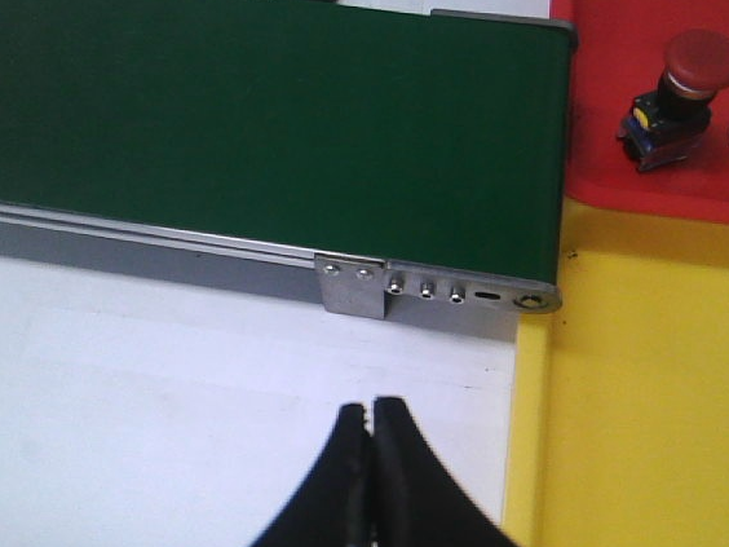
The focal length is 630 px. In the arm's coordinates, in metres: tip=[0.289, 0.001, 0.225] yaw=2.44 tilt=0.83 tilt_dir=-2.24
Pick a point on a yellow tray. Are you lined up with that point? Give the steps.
Yellow tray: at (668, 409)
Going straight down, the gripper lands at: (400, 545)
Gap right in the picture ≈ 0.136 m
Gap up in the picture ≈ 0.060 m
Picture right, in the arm's axes = (cos(yaw), sin(yaw)) = (cos(2.44), sin(2.44)) = (-0.764, 0.645)
Picture up, in the arm's axes = (-sin(yaw), cos(yaw)) = (-0.645, -0.764)
Move = gap right * picture right + gap up * picture up = 0.136 * (-0.764, 0.645) + 0.060 * (-0.645, -0.764) = (-0.143, 0.042) m
New position = tip + move = (0.289, 0.001) + (-0.143, 0.042) = (0.146, 0.043) m
Length of the move = sqrt((-0.143)^2 + 0.042^2) = 0.149 m
Lined up (within 0.02 m)? 0.149 >= 0.02, so no
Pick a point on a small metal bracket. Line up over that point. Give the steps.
Small metal bracket: at (352, 286)
Going straight down, the gripper lands at: (400, 545)
Gap right in the picture ≈ -0.018 m
Gap up in the picture ≈ 0.112 m
Picture right, in the arm's axes = (cos(yaw), sin(yaw)) = (cos(2.44), sin(2.44)) = (-0.764, 0.645)
Picture up, in the arm's axes = (-sin(yaw), cos(yaw)) = (-0.645, -0.764)
Move = gap right * picture right + gap up * picture up = -0.018 * (-0.764, 0.645) + 0.112 * (-0.645, -0.764) = (-0.058, -0.097) m
New position = tip + move = (0.289, 0.001) + (-0.058, -0.097) = (0.231, -0.096) m
Length of the move = sqrt((-0.058)^2 + (-0.097)^2) = 0.113 m
Lined up before moving (within 0.02 m)? 0.113 >= 0.02, so no
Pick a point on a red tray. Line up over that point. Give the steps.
Red tray: at (630, 195)
Going straight down, the gripper lands at: (400, 545)
Gap right in the picture ≈ 0.127 m
Gap up in the picture ≈ 0.164 m
Picture right, in the arm's axes = (cos(yaw), sin(yaw)) = (cos(2.44), sin(2.44)) = (-0.764, 0.645)
Picture up, in the arm's axes = (-sin(yaw), cos(yaw)) = (-0.645, -0.764)
Move = gap right * picture right + gap up * picture up = 0.127 * (-0.764, 0.645) + 0.164 * (-0.645, -0.764) = (-0.203, -0.043) m
New position = tip + move = (0.289, 0.001) + (-0.203, -0.043) = (0.086, -0.042) m
Length of the move = sqrt((-0.203)^2 + (-0.043)^2) = 0.208 m
Lined up before moving (within 0.02 m)? 0.208 >= 0.02, so no
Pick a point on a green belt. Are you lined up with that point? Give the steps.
Green belt: at (253, 113)
Going straight down, the gripper lands at: (400, 545)
Gap right in the picture ≈ -0.065 m
Gap up in the picture ≈ 0.195 m
Picture right, in the arm's axes = (cos(yaw), sin(yaw)) = (cos(2.44), sin(2.44)) = (-0.764, 0.645)
Picture up, in the arm's axes = (-sin(yaw), cos(yaw)) = (-0.645, -0.764)
Move = gap right * picture right + gap up * picture up = -0.065 * (-0.764, 0.645) + 0.195 * (-0.645, -0.764) = (-0.076, -0.191) m
New position = tip + move = (0.289, 0.001) + (-0.076, -0.191) = (0.213, -0.190) m
Length of the move = sqrt((-0.076)^2 + (-0.191)^2) = 0.206 m
Lined up (within 0.02 m)? 0.206 >= 0.02, so no
